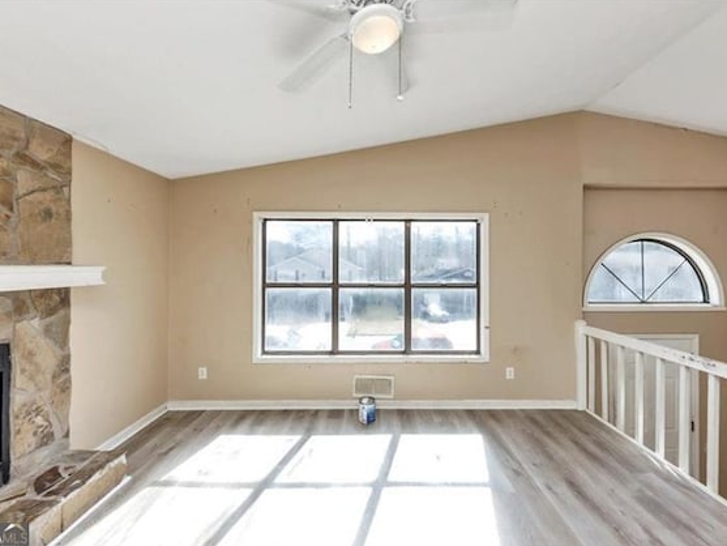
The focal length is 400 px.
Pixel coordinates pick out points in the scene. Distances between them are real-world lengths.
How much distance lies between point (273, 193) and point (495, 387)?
3.01 metres

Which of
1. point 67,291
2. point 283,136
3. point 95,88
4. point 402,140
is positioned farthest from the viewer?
point 402,140

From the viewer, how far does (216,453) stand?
305 centimetres

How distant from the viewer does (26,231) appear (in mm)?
2420

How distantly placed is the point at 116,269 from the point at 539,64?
11.8 feet

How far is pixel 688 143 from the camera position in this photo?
13.5 feet

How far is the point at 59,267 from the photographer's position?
2332 mm

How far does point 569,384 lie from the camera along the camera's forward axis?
13.3 ft

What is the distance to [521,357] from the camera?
407 cm

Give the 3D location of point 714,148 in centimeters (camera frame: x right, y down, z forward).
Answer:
(367, -130, 412)

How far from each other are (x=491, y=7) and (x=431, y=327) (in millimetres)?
2964

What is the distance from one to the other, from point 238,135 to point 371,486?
2.76 metres

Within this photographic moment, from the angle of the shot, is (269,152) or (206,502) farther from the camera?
(269,152)

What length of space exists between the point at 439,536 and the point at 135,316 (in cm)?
295

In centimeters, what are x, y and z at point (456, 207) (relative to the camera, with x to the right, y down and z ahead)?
(96, -68, 408)

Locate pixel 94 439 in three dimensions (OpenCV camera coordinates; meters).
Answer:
(-2.03, 1.26, 3.00)

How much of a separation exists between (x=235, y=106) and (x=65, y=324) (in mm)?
1882

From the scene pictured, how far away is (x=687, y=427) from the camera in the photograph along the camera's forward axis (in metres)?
2.77

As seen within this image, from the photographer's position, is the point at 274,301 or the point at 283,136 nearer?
the point at 283,136

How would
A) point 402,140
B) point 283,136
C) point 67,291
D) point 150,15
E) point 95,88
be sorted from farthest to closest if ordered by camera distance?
1. point 402,140
2. point 283,136
3. point 67,291
4. point 95,88
5. point 150,15

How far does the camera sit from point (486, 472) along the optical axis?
2762 millimetres

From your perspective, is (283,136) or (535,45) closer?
(535,45)

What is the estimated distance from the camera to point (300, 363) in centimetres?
404
